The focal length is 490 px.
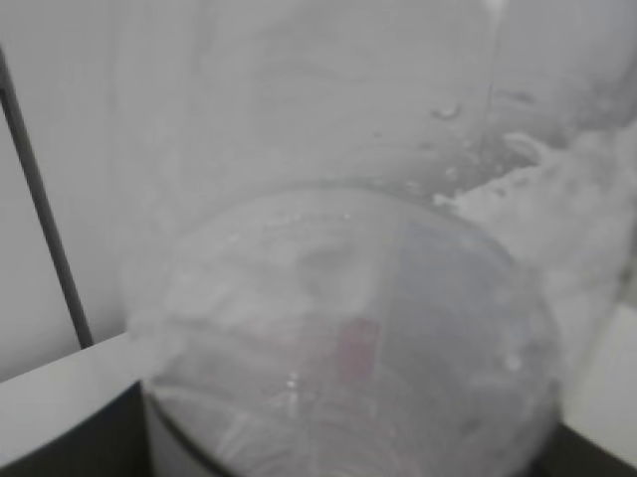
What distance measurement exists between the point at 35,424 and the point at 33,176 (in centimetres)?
12.0

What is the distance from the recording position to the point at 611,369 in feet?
0.836

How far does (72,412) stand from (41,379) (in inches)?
1.39

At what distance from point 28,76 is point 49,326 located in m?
0.136

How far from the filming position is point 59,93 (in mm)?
241

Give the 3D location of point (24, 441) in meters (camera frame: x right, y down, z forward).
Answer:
(-0.135, 0.101, 0.226)

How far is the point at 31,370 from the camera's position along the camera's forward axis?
27.9 centimetres

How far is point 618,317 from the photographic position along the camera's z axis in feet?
0.953

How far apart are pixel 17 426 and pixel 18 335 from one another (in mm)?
55

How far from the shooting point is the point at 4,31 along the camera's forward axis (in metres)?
0.219

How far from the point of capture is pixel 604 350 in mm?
267

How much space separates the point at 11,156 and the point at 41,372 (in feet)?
0.381

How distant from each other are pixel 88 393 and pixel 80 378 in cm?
1.3

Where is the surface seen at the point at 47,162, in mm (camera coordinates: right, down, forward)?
(-136, -30, 247)

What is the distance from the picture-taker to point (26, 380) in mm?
261

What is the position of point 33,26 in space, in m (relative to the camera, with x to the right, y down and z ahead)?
(-0.130, -0.089, 0.224)

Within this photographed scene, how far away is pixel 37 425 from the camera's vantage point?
0.768ft

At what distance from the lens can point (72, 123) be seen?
0.249 metres
